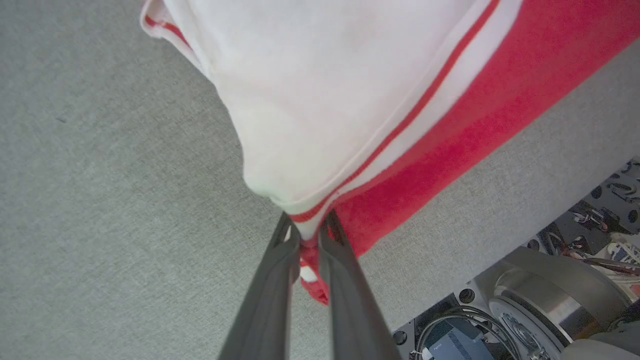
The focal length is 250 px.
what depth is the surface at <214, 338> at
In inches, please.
5.8
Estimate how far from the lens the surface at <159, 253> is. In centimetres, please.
13.5
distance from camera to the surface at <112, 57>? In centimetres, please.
12.4
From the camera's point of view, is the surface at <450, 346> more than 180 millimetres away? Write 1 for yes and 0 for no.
1
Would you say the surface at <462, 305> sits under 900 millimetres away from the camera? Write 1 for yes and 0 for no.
1
